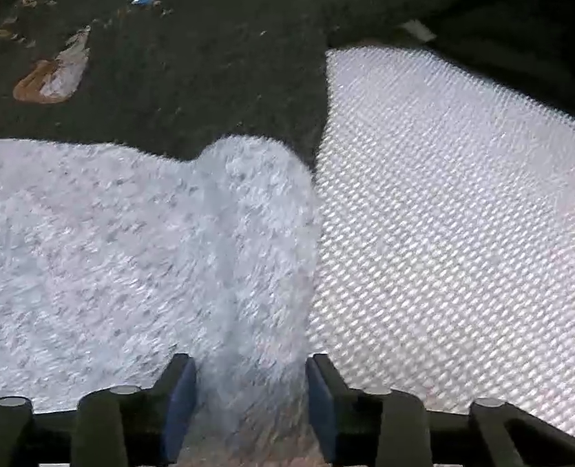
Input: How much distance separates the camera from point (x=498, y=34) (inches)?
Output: Its depth is about 9.7in.
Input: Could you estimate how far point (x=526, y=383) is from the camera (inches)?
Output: Somewhere near 6.1in.
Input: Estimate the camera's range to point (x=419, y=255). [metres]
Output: I'd say 0.192m.
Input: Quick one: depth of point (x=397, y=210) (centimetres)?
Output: 20.8cm, roughly.
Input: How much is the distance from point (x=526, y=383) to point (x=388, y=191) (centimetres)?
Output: I get 9.8cm.
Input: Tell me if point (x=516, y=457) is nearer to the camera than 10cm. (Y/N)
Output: Y
